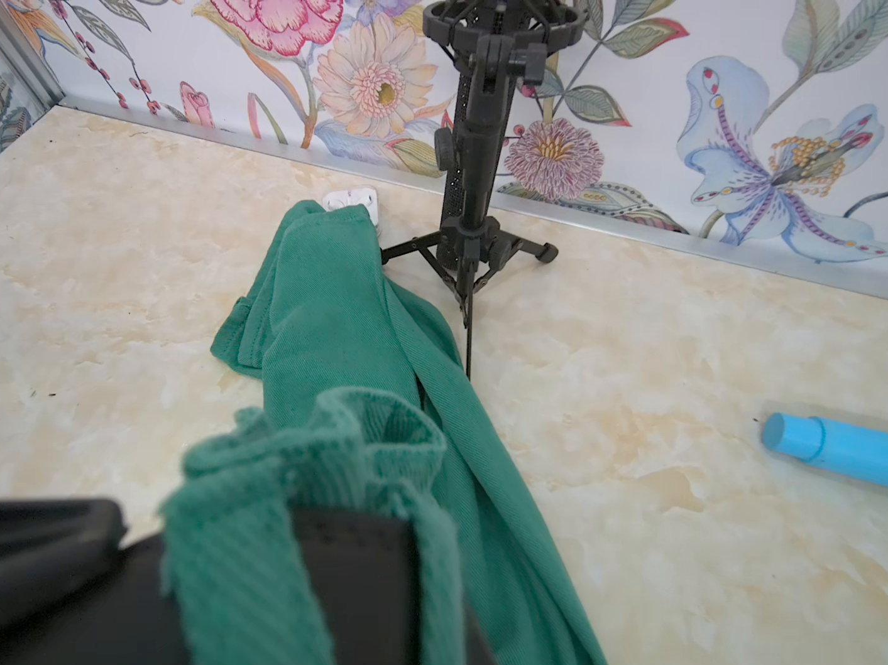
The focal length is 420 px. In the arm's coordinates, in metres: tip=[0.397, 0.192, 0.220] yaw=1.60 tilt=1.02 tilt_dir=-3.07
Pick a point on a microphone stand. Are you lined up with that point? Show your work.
Microphone stand: pixel (475, 164)
Spot straight below the gripper: (410, 629)
Error right in the picture ≈ 0.048 m
Error up in the picture ≈ 0.217 m
Picture right, in the arm's axes = (cos(yaw), sin(yaw)) = (cos(1.60), sin(1.60)) = (-0.029, 1.000)
Picture up, in the arm's axes = (-sin(yaw), cos(yaw)) = (-1.000, -0.029)
Move = error right × picture right + error up × picture up = 0.048 × (-0.029, 1.000) + 0.217 × (-1.000, -0.029) = (-0.218, 0.042) m
Target = tip + move = (0.397, 0.192) + (-0.218, 0.042) = (0.179, 0.234) m
Distance to move = √((-0.218)² + 0.042²) = 0.222 m
Lined up (within 0.02 m)? 0.222 ≥ 0.02, so no
